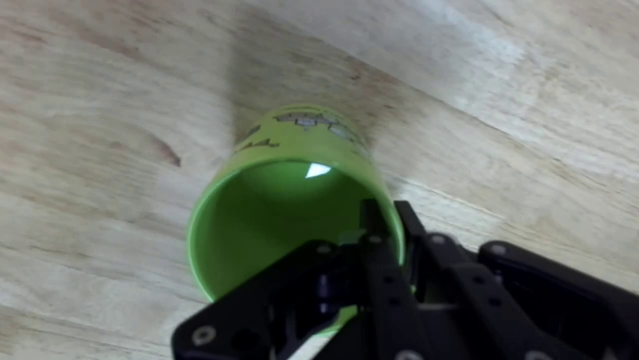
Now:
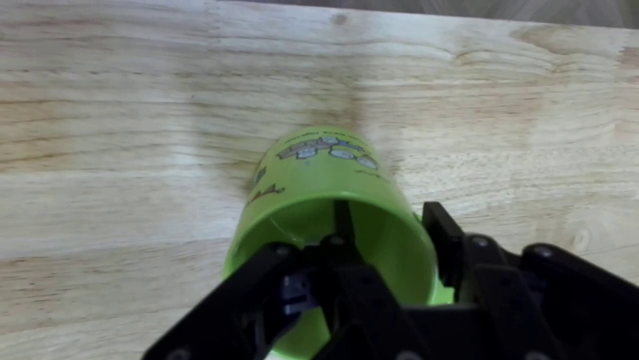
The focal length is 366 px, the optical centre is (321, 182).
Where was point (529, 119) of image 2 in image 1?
out of view
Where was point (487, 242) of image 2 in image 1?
on the gripper
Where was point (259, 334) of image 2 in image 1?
on the gripper
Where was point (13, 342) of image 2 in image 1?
[86, 57]
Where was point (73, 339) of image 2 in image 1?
[143, 89]
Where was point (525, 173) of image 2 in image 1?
out of view
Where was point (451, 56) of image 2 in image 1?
out of view
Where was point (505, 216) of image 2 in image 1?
[620, 196]
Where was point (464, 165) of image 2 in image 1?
[617, 110]
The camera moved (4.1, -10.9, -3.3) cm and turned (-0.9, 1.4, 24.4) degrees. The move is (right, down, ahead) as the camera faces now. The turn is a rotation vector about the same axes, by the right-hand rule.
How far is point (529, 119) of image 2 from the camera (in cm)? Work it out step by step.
In image 1: out of view, so can't triangulate
Depth by eye ≈ 26.8 cm
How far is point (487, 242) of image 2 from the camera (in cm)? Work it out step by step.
In image 1: it moves with the camera, so can't triangulate
Depth by eye ≈ 12.5 cm
